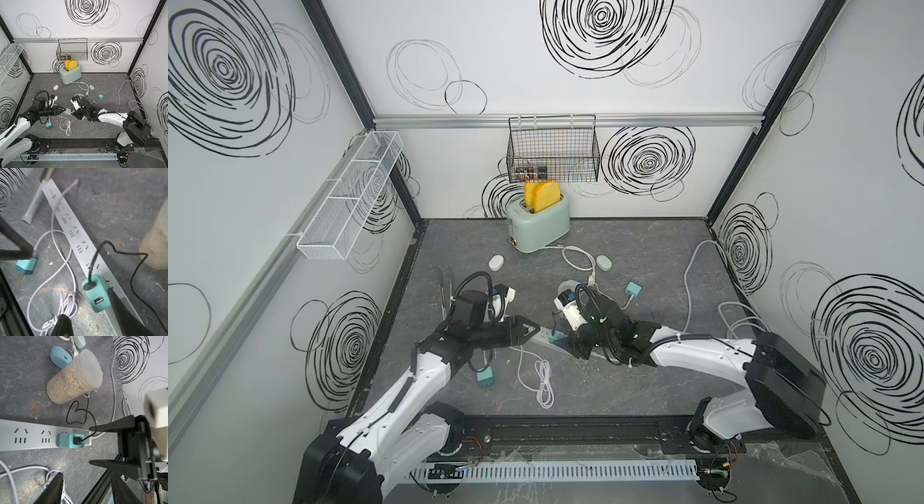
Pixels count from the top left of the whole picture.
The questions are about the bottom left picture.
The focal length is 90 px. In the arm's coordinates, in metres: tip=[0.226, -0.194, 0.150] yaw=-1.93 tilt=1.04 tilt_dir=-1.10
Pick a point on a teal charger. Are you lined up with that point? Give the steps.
Teal charger: at (66, 440)
Where the gripper would land if it went straight down: (31, 459)
Error right in the image ≈ 0.032 m
Error up in the image ≈ 0.032 m
Image right, in the arm's axes = (cos(yaw), sin(yaw)) = (cos(-1.93), sin(-1.93)) = (-0.352, -0.936)
Image up, in the arm's axes = (-sin(yaw), cos(yaw)) = (0.936, -0.352)
Move = error right * image right + error up * image up = 0.032 * (-0.352, -0.936) + 0.032 * (0.936, -0.352) = (0.019, -0.041) m
Target = tip + move = (0.226, -0.194) + (0.019, -0.041) = (0.245, -0.235) m
Distance to move = sqrt(0.019^2 + (-0.041)^2) = 0.045 m
Lined up (within 0.02 m)? 0.045 >= 0.02, so no
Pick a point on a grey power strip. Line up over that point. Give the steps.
Grey power strip: at (11, 437)
Where the gripper would land if it went straight down: (31, 459)
Error right in the image ≈ -0.044 m
Error up in the image ≈ 0.036 m
Image right, in the arm's axes = (cos(yaw), sin(yaw)) = (cos(-1.93), sin(-1.93)) = (-0.352, -0.936)
Image up, in the arm's axes = (-sin(yaw), cos(yaw)) = (0.936, -0.352)
Move = error right * image right + error up * image up = -0.044 * (-0.352, -0.936) + 0.036 * (0.936, -0.352) = (0.049, 0.029) m
Target = tip + move = (0.226, -0.194) + (0.049, 0.029) = (0.275, -0.165) m
Distance to move = sqrt(0.049^2 + 0.029^2) = 0.057 m
Lined up before moving (within 0.02 m)? 0.057 >= 0.02, so no
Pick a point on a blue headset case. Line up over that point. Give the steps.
Blue headset case: at (58, 356)
Where the gripper would land if it went straight down: (31, 459)
Error right in the image ≈ 0.024 m
Error up in the image ≈ 0.225 m
Image right, in the arm's axes = (cos(yaw), sin(yaw)) = (cos(-1.93), sin(-1.93)) = (-0.352, -0.936)
Image up, in the arm's axes = (-sin(yaw), cos(yaw)) = (0.936, -0.352)
Move = error right * image right + error up * image up = 0.024 * (-0.352, -0.936) + 0.225 * (0.936, -0.352) = (0.202, -0.102) m
Target = tip + move = (0.226, -0.194) + (0.202, -0.102) = (0.428, -0.296) m
Distance to move = sqrt(0.202^2 + (-0.102)^2) = 0.226 m
Lined up before moving (within 0.02 m)? 0.226 >= 0.02, so no
